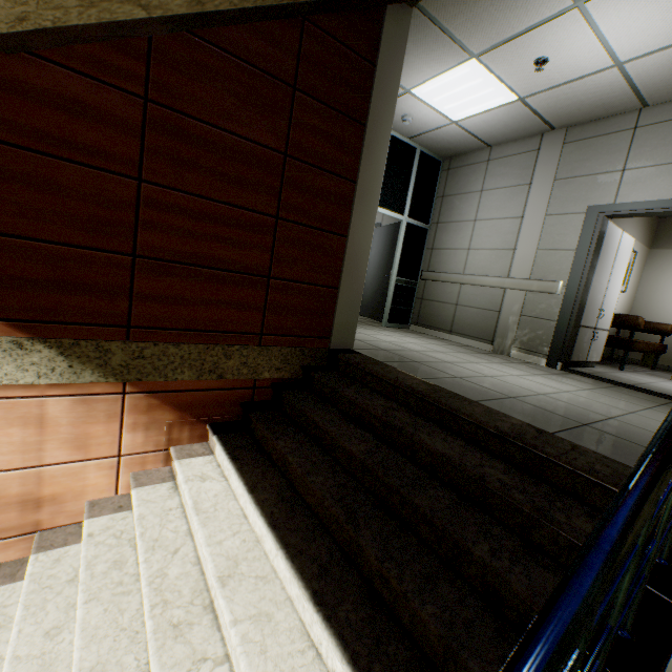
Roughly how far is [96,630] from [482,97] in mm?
6068

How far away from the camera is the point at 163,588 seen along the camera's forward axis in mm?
1746

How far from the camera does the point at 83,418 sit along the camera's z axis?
7.76 feet

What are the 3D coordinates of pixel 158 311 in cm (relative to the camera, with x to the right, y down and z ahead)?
(-131, -18, 248)

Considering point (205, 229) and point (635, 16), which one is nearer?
point (205, 229)

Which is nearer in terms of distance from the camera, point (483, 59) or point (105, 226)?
point (105, 226)

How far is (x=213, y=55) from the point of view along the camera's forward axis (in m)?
2.33

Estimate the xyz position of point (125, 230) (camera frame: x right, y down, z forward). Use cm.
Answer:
(-142, -71, 227)

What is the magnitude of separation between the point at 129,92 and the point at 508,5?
10.7ft

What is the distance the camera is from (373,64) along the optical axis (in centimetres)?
301

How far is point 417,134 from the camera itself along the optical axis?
18.4ft

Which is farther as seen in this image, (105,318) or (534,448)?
(105,318)

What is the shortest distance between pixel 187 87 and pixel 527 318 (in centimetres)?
492

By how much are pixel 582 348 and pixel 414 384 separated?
4.04m

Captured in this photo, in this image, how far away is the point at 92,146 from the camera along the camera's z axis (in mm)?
2082

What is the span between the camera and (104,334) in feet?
7.64

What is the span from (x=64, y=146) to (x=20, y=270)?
31.1 inches

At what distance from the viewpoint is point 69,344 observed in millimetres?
2209

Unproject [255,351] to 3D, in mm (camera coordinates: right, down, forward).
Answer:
(-704, 133, 2945)

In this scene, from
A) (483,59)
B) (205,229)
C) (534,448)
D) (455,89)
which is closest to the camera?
(534,448)

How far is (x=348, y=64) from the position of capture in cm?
288

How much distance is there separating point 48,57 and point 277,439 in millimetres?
2668

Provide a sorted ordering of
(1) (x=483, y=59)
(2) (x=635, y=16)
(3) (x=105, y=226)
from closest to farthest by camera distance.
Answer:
(3) (x=105, y=226), (2) (x=635, y=16), (1) (x=483, y=59)
